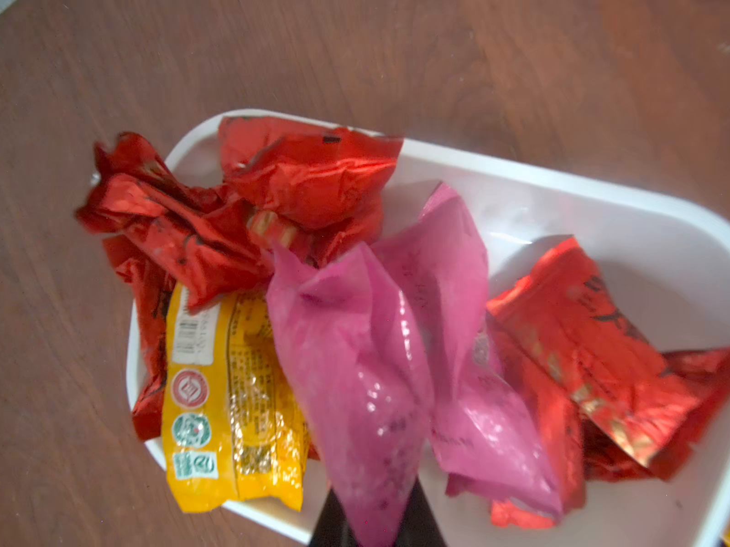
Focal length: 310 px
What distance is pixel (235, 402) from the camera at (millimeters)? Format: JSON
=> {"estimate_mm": 124}
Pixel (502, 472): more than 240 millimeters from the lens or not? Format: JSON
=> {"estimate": false}
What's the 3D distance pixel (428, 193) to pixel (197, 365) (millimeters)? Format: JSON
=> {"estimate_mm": 120}
